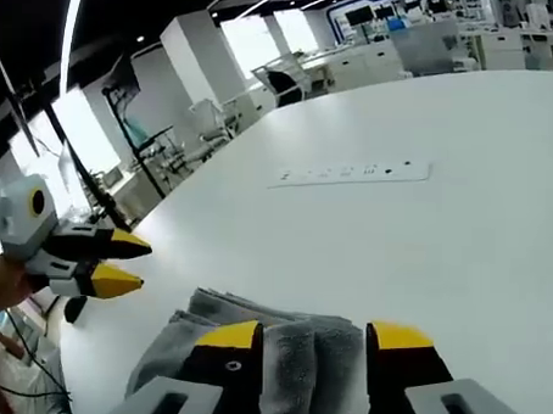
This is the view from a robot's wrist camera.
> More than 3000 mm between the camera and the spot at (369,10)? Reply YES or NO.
YES
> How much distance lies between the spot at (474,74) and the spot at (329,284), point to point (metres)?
0.763 m
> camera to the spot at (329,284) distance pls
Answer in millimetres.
242 mm
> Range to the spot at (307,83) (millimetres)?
2460 mm
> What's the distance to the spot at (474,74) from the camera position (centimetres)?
52.4 cm
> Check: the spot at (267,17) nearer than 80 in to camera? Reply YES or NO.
NO
